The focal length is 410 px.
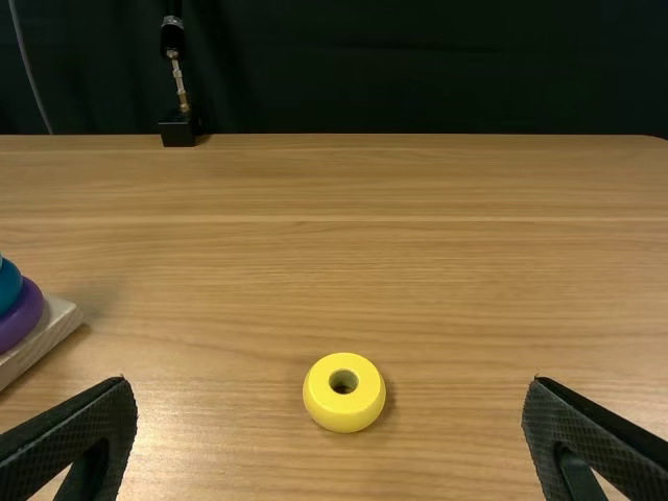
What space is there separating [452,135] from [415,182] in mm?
163

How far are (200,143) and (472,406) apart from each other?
494 millimetres

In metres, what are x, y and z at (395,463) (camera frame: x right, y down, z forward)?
(0.037, 0.116, 0.221)

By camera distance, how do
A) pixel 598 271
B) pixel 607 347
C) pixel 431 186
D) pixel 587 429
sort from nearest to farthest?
pixel 587 429, pixel 607 347, pixel 598 271, pixel 431 186

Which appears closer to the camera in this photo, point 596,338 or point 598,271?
point 596,338

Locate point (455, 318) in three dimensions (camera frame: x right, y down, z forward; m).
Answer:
(0.097, 0.050, 0.305)

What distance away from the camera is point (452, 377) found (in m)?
0.26

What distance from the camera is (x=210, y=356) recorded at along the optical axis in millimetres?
281

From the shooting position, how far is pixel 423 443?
23.0 cm

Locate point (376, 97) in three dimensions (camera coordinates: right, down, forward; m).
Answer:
(0.081, -0.256, 0.669)

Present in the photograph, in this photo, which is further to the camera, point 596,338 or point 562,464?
point 596,338

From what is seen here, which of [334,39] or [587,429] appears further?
[334,39]

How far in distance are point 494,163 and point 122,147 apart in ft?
1.67

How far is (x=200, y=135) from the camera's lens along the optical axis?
0.60m

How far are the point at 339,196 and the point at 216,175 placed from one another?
0.16m

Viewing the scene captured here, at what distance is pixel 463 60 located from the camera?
24.62 inches

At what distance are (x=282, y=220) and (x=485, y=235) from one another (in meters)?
0.20

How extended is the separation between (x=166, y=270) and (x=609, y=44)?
691 mm

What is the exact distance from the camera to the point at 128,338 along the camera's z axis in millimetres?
295

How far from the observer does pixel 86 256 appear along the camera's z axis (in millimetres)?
373

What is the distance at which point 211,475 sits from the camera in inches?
8.56

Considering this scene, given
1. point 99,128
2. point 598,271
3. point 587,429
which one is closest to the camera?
point 587,429

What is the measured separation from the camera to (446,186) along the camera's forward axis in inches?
18.45
